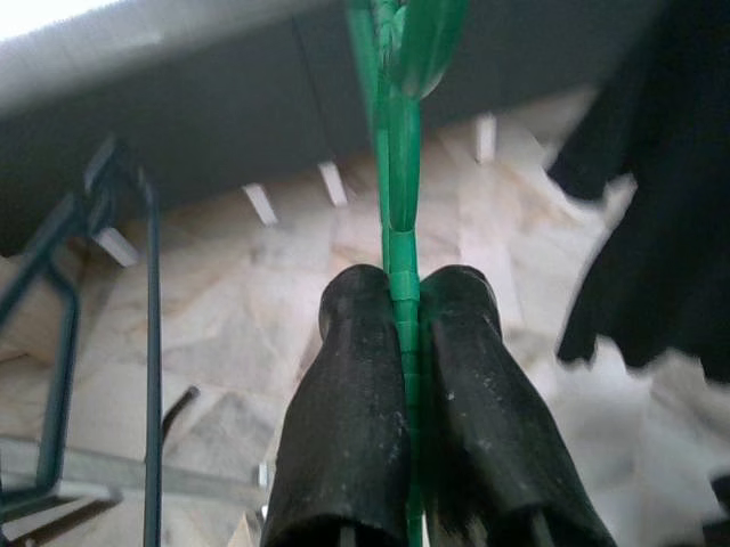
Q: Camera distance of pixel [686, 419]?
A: 76.4 cm
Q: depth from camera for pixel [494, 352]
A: 6.8 cm
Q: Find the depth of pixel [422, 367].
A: 7.6 cm
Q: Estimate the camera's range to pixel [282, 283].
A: 107.1 cm
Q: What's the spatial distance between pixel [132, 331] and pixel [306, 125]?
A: 61.6 cm
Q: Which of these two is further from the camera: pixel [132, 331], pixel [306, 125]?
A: Pixel [132, 331]
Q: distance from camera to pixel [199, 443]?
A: 86.9 cm
